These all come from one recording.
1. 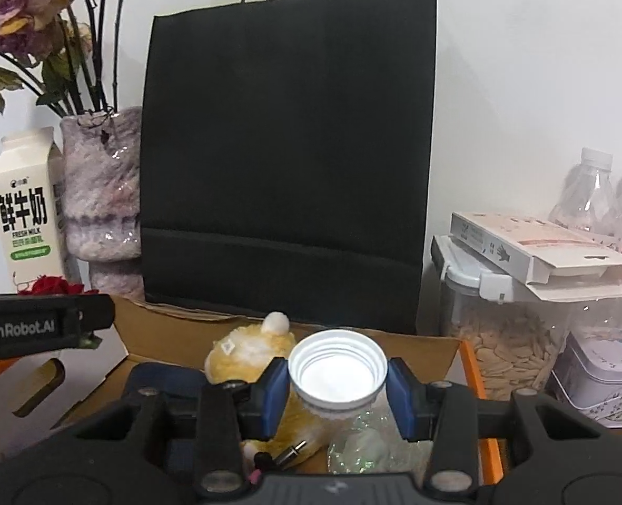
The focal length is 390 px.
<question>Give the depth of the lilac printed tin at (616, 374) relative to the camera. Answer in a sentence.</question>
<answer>In this image, the depth of the lilac printed tin at (616, 374) is roughly 0.228 meters.</answer>
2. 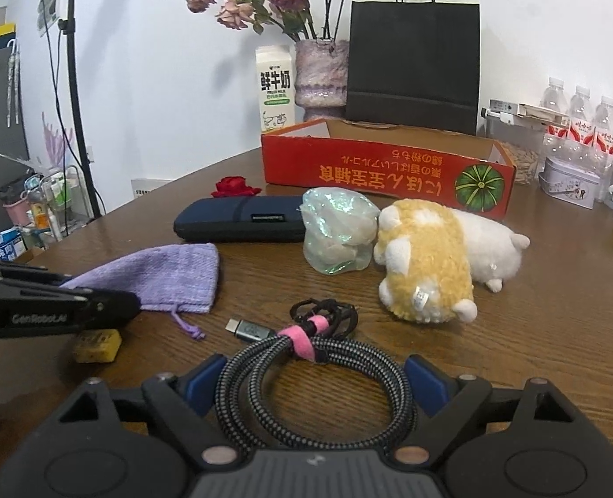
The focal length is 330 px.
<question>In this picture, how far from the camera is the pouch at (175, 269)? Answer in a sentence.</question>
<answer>In camera coordinates, the pouch at (175, 269) has a depth of 0.227 meters.</answer>
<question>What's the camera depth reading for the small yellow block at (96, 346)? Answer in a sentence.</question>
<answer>The distance between the camera and the small yellow block at (96, 346) comes out to 0.168 meters.</answer>
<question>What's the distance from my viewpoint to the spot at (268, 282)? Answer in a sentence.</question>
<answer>As far as I can tell, the spot at (268, 282) is 0.244 meters from the camera.</answer>
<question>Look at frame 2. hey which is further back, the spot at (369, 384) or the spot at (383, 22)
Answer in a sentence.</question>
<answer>Between the spot at (383, 22) and the spot at (369, 384), the one that lies farther from the camera is the spot at (383, 22).</answer>
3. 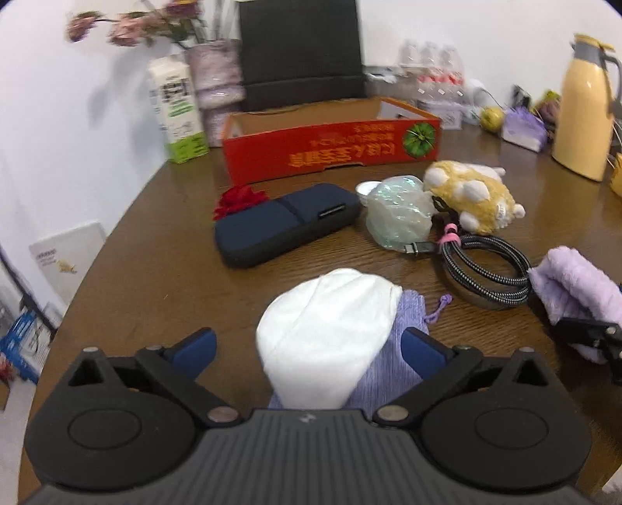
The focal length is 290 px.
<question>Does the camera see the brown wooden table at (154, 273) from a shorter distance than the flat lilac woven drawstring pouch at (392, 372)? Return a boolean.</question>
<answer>false</answer>
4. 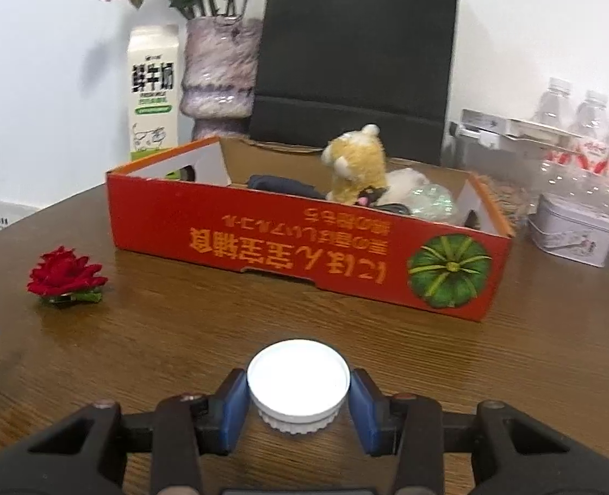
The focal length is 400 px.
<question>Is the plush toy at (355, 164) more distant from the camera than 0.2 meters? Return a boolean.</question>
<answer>true</answer>
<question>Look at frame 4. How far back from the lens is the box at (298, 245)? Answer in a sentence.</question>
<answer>Measured from the camera, the box at (298, 245) is 0.293 meters away.</answer>
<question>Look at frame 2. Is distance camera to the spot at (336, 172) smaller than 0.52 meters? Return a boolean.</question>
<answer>true</answer>
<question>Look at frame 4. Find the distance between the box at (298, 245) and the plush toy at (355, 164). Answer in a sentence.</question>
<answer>The actual distance between the box at (298, 245) and the plush toy at (355, 164) is close to 0.128 meters.</answer>
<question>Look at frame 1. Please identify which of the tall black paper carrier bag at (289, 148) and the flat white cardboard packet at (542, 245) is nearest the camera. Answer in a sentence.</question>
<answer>Of the tall black paper carrier bag at (289, 148) and the flat white cardboard packet at (542, 245), the lower depth value goes to the flat white cardboard packet.</answer>
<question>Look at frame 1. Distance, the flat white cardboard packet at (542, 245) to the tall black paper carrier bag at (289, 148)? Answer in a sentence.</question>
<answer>Measured in 3D, the distance from the flat white cardboard packet at (542, 245) to the tall black paper carrier bag at (289, 148) is 0.192 meters.</answer>
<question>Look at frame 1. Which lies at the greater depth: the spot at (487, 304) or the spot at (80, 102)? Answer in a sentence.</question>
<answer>Looking at the spot at (487, 304) and the spot at (80, 102), the one further back is the spot at (80, 102).</answer>
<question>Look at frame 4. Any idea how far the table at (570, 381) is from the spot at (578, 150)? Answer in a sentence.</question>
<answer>In the real scene, the table at (570, 381) and the spot at (578, 150) are separated by 0.378 meters, point to point.</answer>
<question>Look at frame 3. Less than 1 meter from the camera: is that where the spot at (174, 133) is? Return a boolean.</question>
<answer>true</answer>
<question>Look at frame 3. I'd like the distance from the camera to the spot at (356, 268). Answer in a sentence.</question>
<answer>The z-distance from the camera to the spot at (356, 268) is 0.236 meters.</answer>
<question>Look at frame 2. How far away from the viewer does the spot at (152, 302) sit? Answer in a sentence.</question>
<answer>The depth at the spot at (152, 302) is 0.216 meters.</answer>
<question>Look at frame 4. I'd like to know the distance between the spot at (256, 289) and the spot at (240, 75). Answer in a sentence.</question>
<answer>The distance of the spot at (256, 289) from the spot at (240, 75) is about 0.342 meters.</answer>
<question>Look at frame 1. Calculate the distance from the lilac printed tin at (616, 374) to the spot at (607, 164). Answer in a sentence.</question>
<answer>The real-world distance between the lilac printed tin at (616, 374) and the spot at (607, 164) is approximately 0.189 meters.</answer>
